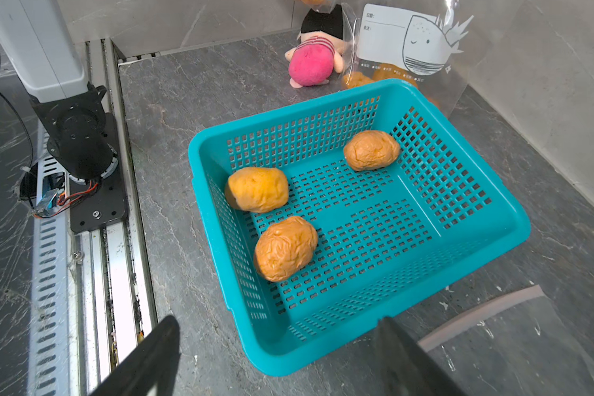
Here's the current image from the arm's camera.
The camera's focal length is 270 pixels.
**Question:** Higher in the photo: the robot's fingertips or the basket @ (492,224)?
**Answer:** the basket @ (492,224)

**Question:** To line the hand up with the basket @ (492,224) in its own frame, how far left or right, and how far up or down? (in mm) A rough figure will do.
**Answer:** right: 260mm, down: 111mm

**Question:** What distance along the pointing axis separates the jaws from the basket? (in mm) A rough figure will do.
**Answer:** approximately 210mm

